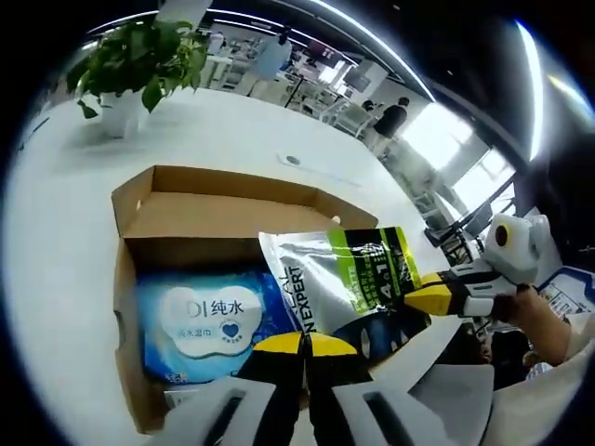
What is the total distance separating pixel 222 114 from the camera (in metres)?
0.497

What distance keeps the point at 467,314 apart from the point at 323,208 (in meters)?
0.286

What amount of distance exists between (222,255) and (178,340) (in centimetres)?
9.6

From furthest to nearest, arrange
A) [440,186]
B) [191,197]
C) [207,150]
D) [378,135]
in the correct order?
[440,186], [378,135], [207,150], [191,197]

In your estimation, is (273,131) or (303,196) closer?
(303,196)

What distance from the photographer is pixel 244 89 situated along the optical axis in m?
1.945

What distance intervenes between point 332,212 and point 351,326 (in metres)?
0.234

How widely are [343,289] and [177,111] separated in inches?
25.94

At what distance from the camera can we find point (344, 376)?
0.063 m

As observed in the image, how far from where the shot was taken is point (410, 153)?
3854 millimetres

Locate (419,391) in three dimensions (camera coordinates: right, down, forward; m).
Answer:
(0.227, 0.300, 0.257)

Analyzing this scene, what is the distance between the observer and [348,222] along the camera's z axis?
12.13 inches

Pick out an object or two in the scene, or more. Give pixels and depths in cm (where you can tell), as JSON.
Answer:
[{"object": "open shoe box", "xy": [130, 232]}, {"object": "silver-green pouch", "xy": [349, 279], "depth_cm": 15.4}]

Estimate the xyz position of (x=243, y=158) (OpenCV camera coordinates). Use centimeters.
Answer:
(-14.6, -19.2, 40.2)

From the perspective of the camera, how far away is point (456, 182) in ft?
10.996

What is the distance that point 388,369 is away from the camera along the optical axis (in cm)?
26.2

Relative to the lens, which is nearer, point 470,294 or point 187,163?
point 470,294

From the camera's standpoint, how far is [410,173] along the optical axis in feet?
13.463
